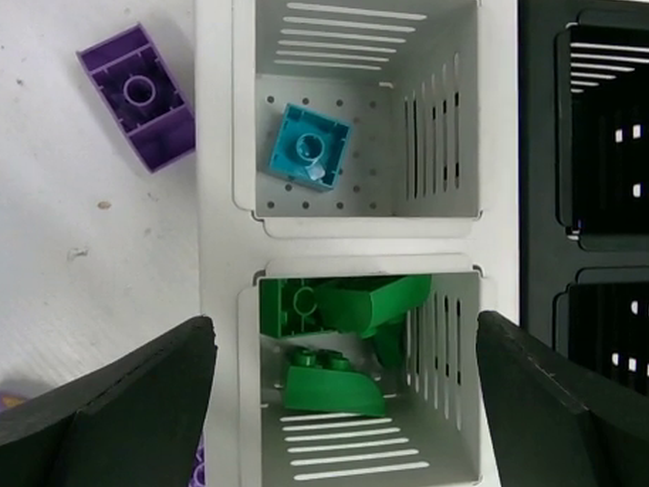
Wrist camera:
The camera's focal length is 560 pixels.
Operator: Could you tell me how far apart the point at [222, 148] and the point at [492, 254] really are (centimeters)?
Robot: roughly 9.5 centimeters
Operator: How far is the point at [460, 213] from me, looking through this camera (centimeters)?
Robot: roughly 20.2 centimeters
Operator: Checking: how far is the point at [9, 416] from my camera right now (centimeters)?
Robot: roughly 8.7 centimeters
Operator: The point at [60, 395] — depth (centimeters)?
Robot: roughly 9.5 centimeters
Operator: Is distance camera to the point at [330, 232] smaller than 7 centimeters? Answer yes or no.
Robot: no
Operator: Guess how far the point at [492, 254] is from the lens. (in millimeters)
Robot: roughly 188 millimeters
